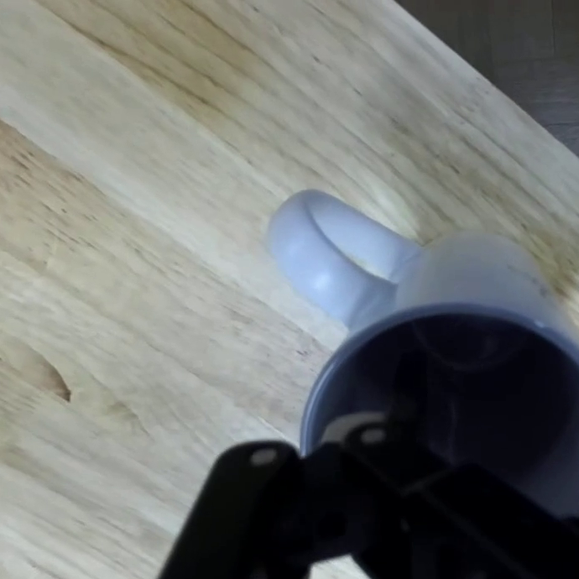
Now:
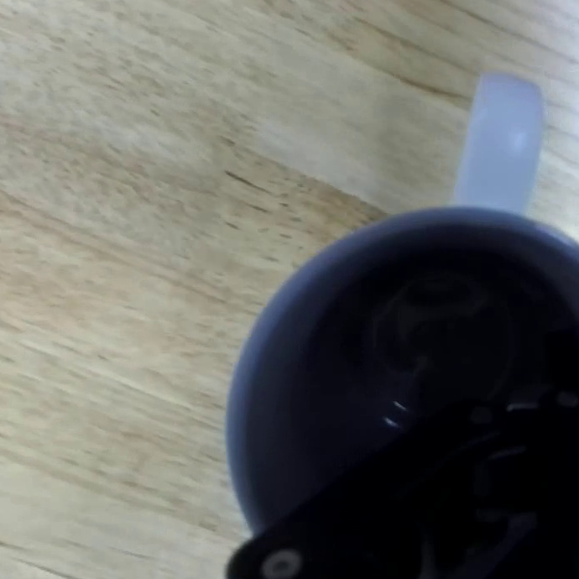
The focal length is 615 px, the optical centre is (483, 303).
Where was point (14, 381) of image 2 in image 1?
out of view
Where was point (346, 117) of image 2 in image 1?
[9, 47]
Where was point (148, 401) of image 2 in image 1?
out of view
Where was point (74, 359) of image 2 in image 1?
out of view
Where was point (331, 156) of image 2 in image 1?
out of view
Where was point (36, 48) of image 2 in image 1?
out of view
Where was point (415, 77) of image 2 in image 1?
[81, 24]
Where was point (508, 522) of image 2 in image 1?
on the gripper
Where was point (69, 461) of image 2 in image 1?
out of view
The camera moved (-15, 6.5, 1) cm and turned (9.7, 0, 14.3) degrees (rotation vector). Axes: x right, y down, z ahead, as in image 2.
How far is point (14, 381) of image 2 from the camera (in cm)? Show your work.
Same point in image 1: out of view, so can't triangulate
Depth ≈ 25.5 cm
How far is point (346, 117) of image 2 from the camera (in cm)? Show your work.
Same point in image 1: (9, 47)
Lens distortion: small
Without the rotation = (9, 47) rotated by (-9.7, 0, -14.3) degrees = (-7, 279)
Parallax in x = -7 − 346 = -353 px
Pixels from centre = -7 − 483 = -490 px
Depth = (focal length × move right − pixels from centre × move ahead) ÷ parallax = (615 × (-15) − (-490) × 1) ÷ (-353) = (-9225 − (-490)) ÷ (-353) = -8735 ÷ (-353) = 24.7 cm
